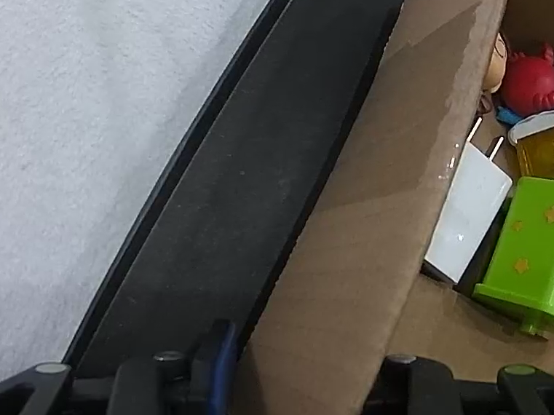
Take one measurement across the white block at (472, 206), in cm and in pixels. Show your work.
Real size ~ 5.0 cm
Edge pixels: (445, 282), (490, 159)
Apparent size = sqrt((490 - 445)**2 + (282 - 159)**2) = 131 px
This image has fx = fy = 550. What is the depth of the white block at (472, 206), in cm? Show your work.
Distance from the camera = focal length * real size / apparent size = 550 * 5.0 / 131 = 21.0 cm
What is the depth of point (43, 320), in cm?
16.6
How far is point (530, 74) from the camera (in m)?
0.211
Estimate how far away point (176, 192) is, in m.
0.188
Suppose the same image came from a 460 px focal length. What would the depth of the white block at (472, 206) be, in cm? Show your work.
Distance from the camera = focal length * real size / apparent size = 460 * 5.0 / 131 = 17.6 cm
